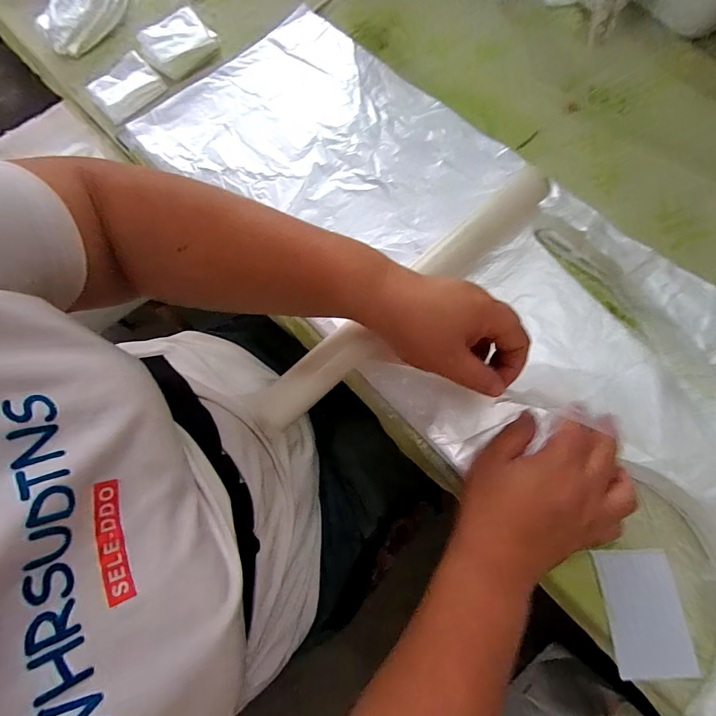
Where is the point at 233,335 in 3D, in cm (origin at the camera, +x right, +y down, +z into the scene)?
(-16.2, -2.8, 49.2)

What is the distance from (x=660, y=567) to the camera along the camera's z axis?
0.295 m

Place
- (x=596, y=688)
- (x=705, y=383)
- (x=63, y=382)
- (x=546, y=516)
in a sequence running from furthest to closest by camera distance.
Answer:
(x=596, y=688)
(x=705, y=383)
(x=546, y=516)
(x=63, y=382)

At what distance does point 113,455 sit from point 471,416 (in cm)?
26.7

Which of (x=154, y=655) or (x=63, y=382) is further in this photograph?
(x=63, y=382)

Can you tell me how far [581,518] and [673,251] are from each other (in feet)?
1.068

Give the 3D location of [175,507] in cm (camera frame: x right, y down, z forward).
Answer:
(-10.6, 8.8, 22.0)

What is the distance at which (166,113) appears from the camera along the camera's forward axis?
0.496 m

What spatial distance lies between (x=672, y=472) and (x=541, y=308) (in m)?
0.175

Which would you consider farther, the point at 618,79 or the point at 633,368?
the point at 618,79

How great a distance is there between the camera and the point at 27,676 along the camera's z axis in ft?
0.484

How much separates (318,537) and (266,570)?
82 mm

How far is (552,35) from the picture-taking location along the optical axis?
1.692 ft

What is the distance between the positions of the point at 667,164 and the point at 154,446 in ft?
1.940

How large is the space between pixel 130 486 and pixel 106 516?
17 mm

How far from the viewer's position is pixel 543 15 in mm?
532

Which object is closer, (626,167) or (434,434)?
(434,434)

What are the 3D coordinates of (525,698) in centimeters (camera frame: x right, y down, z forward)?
(29.3, 59.7, 63.7)

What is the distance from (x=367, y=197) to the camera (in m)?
0.436

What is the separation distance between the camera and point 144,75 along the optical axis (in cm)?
52.6

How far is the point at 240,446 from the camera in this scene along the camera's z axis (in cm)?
32.2

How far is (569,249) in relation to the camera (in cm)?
40.0

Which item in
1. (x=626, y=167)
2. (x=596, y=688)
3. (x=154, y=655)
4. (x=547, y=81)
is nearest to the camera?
(x=154, y=655)
